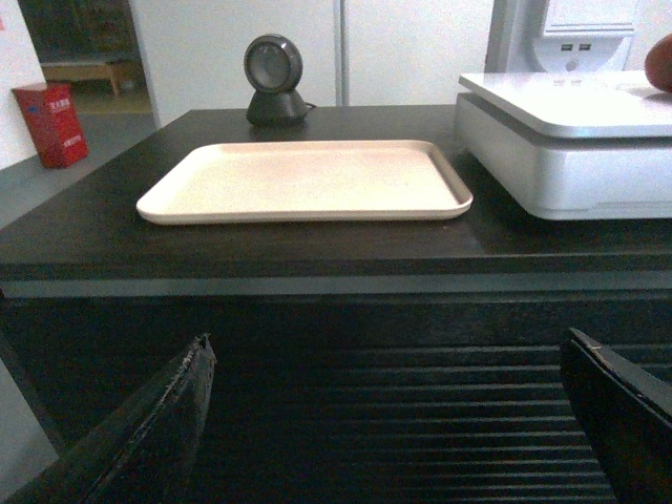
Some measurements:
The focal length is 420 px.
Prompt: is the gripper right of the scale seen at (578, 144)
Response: No

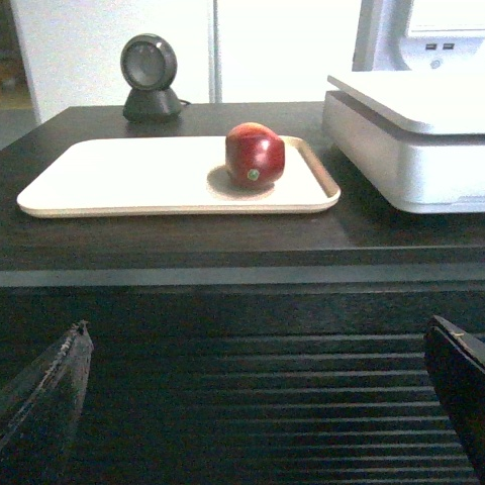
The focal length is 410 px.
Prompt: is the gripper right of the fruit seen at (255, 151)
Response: No

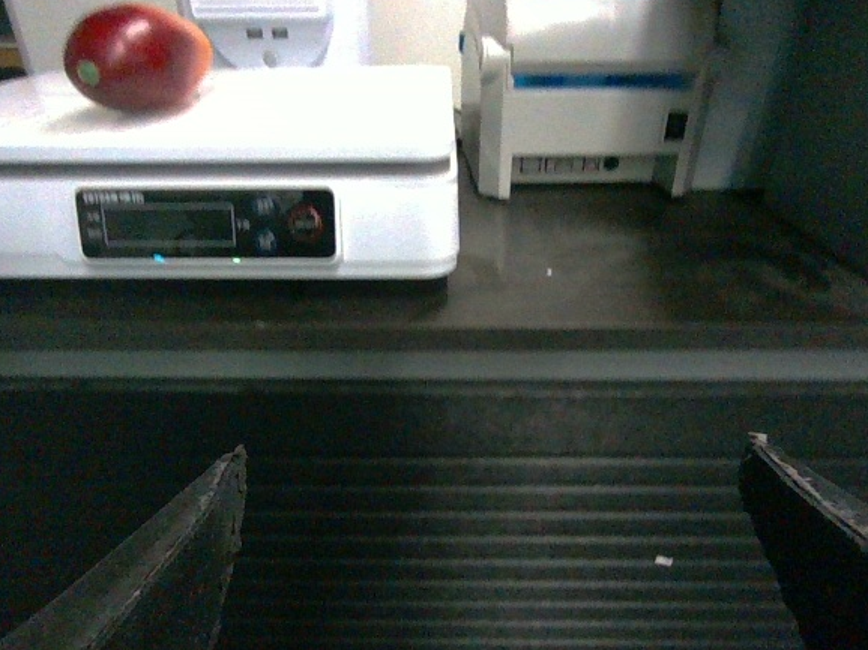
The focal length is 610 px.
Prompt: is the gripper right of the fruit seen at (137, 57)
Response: Yes

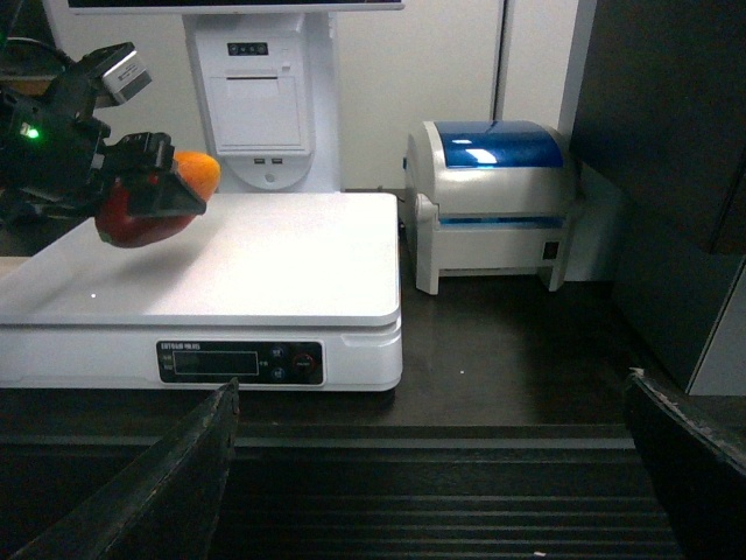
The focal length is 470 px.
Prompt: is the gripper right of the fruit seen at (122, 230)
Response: Yes

